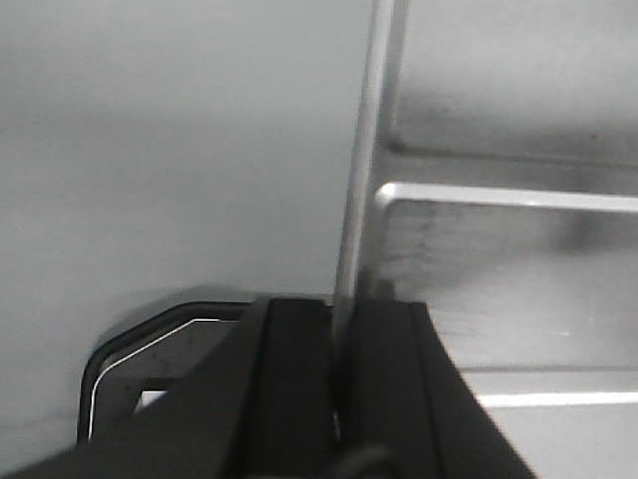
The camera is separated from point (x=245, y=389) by 8.8 cm.
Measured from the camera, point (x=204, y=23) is 93.6 cm away.
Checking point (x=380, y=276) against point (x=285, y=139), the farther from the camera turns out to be point (x=285, y=139).
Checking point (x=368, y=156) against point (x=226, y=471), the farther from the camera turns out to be point (x=368, y=156).
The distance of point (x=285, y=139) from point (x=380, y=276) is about 88.1 cm.
